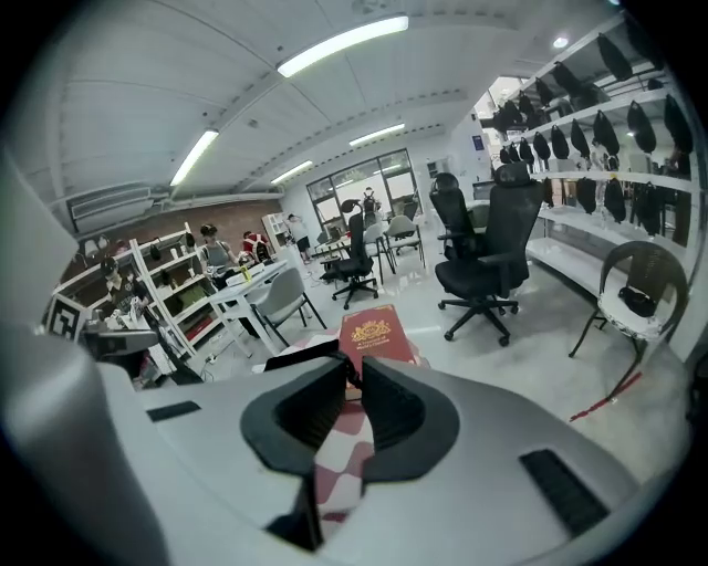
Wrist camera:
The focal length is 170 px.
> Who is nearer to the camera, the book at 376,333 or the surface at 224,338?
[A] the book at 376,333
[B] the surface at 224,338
[A] the book at 376,333
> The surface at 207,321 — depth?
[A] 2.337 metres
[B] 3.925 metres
[A] 2.337 metres
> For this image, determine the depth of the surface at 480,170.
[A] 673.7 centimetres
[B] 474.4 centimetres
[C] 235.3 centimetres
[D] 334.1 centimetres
[D] 334.1 centimetres
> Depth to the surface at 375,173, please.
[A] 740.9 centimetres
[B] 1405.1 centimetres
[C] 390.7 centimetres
[C] 390.7 centimetres
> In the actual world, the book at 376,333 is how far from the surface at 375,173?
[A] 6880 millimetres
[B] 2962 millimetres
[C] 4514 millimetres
[C] 4514 millimetres
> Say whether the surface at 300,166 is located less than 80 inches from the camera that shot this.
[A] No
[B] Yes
[A] No
